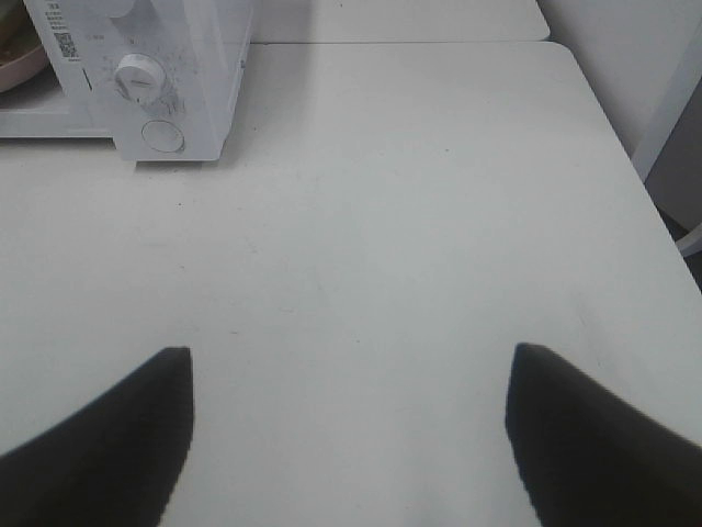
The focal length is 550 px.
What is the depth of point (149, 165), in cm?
53.9
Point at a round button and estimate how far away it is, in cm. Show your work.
Pixel: (161, 136)
Edges: (143, 136), (182, 136)
Size in pixels = 182 − 143 = 39 px
Real size ≈ 3.5 cm
Depth = focal length × real size / size in pixels = 550 × 3.5 / 39 = 49.4 cm
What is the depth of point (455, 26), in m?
0.720
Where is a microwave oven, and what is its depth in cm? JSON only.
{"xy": [147, 74], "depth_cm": 43.4}
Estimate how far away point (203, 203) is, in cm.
50.2
